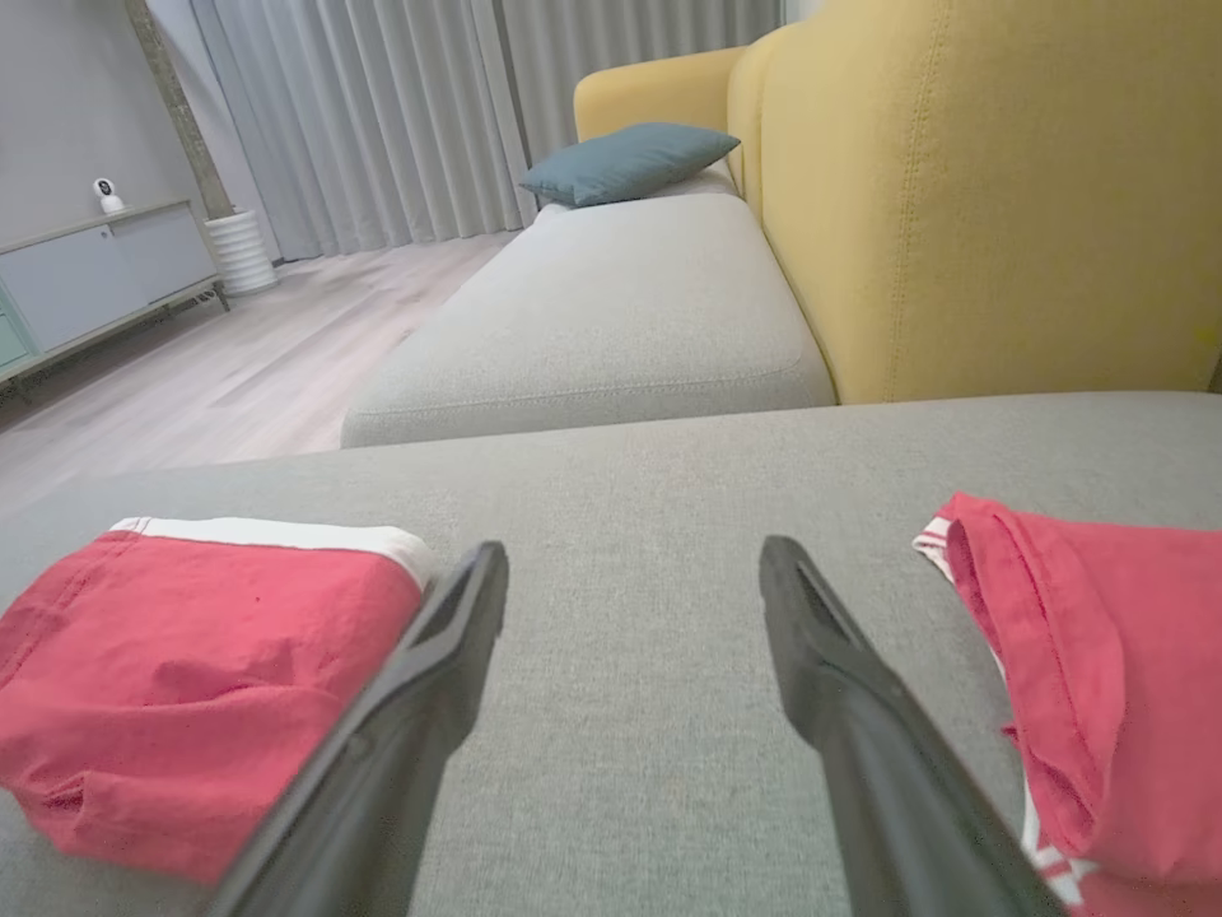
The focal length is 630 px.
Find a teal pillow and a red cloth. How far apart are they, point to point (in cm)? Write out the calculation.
Teal pillow: at (626, 163), depth ≈ 157.7 cm
Red cloth: at (157, 683), depth ≈ 23.3 cm
Offset in the image plane ≈ 95.8 cm
Depth offset = 157.7 - 23.3 = 134.4 cm
Straight-line distance = sqrt(offset in the image plane^2 + depth offset^2) = sqrt(95.8^2 + 134.4^2) = 165.0 cm
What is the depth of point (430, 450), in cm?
50.1
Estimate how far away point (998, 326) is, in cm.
51.6
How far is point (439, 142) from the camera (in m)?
3.437
